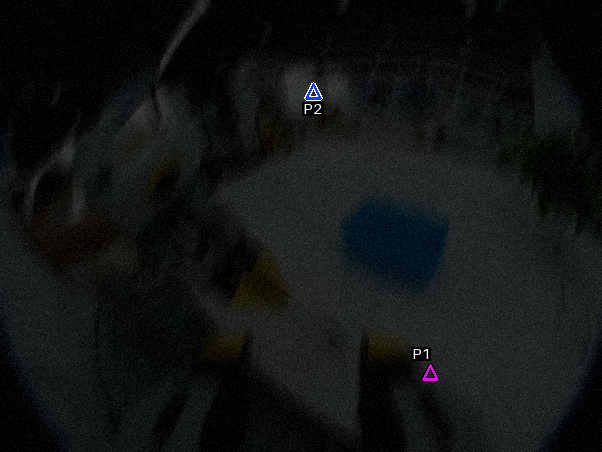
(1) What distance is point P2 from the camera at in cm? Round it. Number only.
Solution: 479
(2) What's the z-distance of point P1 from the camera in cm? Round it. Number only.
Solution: 16
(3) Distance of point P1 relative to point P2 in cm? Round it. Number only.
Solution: 654
